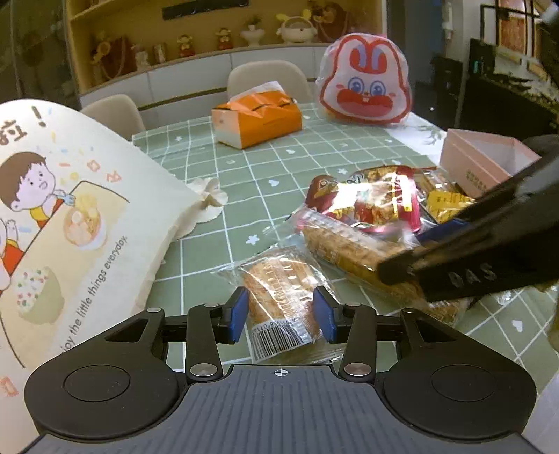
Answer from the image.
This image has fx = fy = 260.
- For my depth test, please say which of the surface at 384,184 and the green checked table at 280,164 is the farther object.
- the green checked table at 280,164
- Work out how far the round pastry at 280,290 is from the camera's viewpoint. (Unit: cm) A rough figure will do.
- 14 cm
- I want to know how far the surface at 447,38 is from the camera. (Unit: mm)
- 1461 mm
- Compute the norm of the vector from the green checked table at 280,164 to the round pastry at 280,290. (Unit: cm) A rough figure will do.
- 28 cm
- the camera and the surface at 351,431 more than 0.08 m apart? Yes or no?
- no
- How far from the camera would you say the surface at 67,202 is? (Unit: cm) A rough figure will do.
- 15 cm
